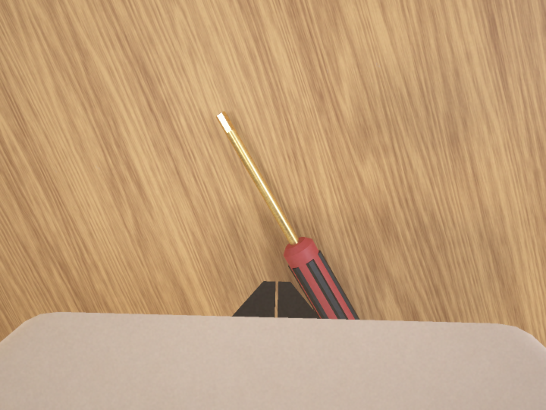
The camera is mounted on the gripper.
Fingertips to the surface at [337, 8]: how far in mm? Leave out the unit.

136

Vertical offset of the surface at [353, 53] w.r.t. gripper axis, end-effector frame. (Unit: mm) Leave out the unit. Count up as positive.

+102

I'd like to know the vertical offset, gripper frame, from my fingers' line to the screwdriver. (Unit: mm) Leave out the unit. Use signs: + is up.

+5

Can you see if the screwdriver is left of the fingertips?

No

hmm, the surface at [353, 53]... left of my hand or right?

right

